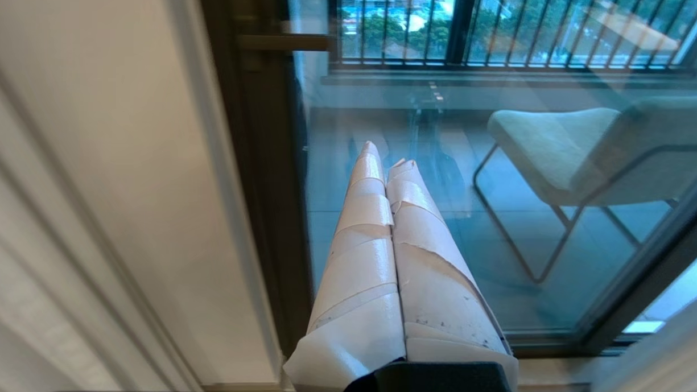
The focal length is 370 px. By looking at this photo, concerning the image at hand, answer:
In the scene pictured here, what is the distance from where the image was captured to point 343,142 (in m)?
0.685

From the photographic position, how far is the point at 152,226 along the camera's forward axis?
25.07 inches

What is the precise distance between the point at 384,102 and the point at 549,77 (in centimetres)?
26.8

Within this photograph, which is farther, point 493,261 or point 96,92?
point 493,261

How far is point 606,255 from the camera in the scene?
88.0 cm

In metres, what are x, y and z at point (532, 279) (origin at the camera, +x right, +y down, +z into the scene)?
(0.482, 0.220, 0.956)

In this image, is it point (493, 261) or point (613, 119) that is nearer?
point (613, 119)

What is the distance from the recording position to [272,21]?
490 millimetres

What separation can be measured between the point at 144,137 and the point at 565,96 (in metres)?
0.660

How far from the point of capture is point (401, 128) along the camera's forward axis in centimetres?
66.7

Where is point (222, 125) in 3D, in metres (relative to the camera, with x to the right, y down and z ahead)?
(-0.199, -0.111, 0.588)

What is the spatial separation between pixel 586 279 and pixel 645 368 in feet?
0.746

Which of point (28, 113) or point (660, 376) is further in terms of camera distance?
point (660, 376)

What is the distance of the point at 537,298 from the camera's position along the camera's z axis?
3.329 feet

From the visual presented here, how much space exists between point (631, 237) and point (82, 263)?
1.108 meters

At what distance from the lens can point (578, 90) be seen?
607 mm

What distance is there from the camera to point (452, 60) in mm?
581

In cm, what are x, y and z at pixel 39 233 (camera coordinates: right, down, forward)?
(-41.9, 5.1, 49.9)

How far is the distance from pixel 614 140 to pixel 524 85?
0.738 feet

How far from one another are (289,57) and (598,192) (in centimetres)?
66.6

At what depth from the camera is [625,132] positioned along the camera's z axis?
0.658 meters
